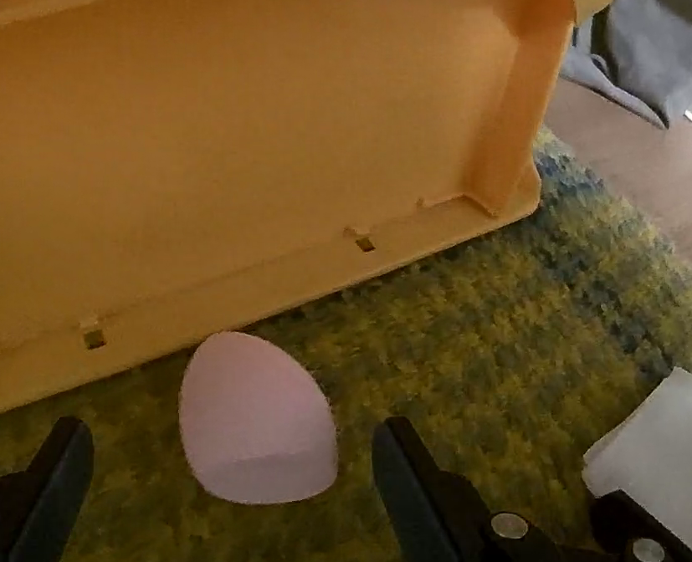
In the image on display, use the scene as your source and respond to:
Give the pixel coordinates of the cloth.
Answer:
(674,469)

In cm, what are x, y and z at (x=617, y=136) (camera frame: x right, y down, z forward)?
(19.6, -9.9, 31.9)

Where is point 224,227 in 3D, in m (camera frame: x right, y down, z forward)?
(-0.034, -0.015, 0.141)

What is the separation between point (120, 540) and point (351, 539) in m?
0.06

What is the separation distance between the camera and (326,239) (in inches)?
6.76

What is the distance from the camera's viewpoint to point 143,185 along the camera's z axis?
11.3 cm

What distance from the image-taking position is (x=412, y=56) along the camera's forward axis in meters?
0.13

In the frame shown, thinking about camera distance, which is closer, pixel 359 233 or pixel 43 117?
pixel 43 117

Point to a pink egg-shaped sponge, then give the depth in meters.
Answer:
(252, 431), 0.111 meters

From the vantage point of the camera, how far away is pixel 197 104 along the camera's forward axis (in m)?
0.10

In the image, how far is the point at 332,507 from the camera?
0.13m

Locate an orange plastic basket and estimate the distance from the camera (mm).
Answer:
(114, 143), 99 mm

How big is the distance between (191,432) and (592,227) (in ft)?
0.66

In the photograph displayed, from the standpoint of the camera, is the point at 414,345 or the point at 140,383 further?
the point at 414,345

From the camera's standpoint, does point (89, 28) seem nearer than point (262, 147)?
Yes

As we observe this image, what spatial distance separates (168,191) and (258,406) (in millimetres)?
56

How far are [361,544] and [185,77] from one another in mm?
121

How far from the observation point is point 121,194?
11.1 centimetres

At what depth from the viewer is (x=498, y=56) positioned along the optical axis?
0.489ft

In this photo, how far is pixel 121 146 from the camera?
0.333ft
